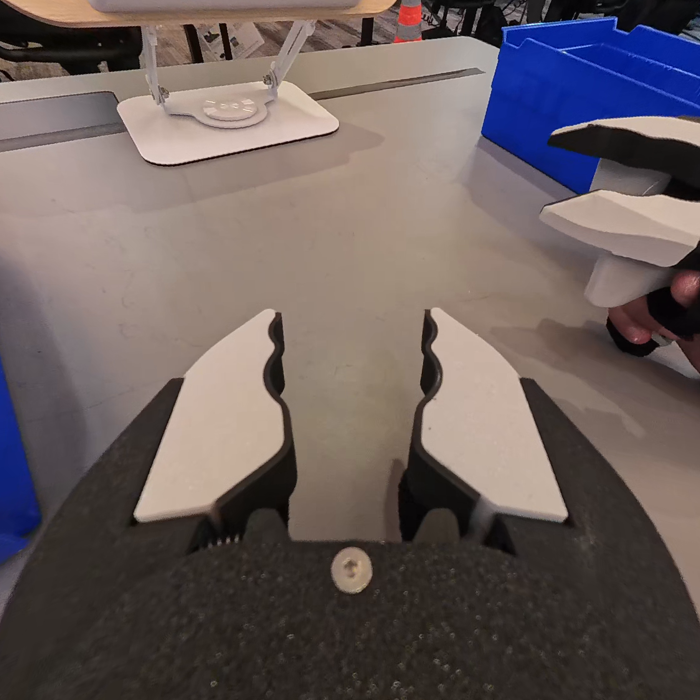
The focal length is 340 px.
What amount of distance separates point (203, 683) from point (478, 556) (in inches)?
1.52

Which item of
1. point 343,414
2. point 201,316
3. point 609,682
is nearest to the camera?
point 609,682

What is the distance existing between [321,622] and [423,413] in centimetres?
4.6

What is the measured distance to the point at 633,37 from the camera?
1.287 ft

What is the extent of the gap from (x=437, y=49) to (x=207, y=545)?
2.740 feet

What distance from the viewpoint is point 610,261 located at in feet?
0.496

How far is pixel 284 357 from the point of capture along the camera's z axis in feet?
0.718

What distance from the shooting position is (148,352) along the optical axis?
215 millimetres

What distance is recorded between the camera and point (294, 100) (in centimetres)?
42.8

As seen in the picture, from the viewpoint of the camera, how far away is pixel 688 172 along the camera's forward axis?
0.158 m

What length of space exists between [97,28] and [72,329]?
1.691m

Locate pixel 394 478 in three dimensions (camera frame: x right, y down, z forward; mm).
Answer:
(24, 68, 182)

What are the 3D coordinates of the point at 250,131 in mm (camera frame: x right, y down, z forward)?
(-112, -248, 375)

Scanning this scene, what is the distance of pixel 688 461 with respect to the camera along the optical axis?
0.196 meters

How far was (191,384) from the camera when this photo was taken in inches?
3.54

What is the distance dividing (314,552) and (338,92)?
1.882 ft

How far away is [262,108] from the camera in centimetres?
39.9

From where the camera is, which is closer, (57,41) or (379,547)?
(379,547)

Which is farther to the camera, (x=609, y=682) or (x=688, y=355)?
(x=688, y=355)

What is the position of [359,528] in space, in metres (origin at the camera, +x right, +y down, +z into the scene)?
(0.005, 0.087, 0.168)

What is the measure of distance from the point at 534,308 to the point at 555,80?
246 millimetres

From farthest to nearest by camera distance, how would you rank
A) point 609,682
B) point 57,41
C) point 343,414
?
point 57,41, point 343,414, point 609,682

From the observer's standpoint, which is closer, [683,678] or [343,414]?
[683,678]
